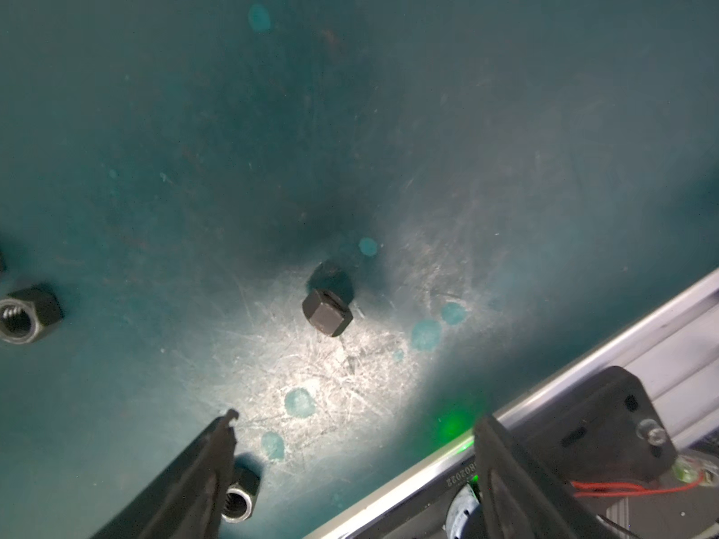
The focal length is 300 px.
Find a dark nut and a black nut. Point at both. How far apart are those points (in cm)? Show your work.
Dark nut: at (23, 317), depth ~ 14.2 cm
Black nut: at (326, 309), depth ~ 13.3 cm
Offset across the image ~ 14.3 cm
Depth offset = 14.2 - 13.3 = 0.9 cm
Straight-line distance = sqrt(offset across the image**2 + depth offset**2) = sqrt(14.3**2 + 0.9**2) = 14.3 cm
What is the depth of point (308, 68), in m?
0.132
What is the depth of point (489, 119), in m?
0.140
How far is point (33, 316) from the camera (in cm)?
13.6
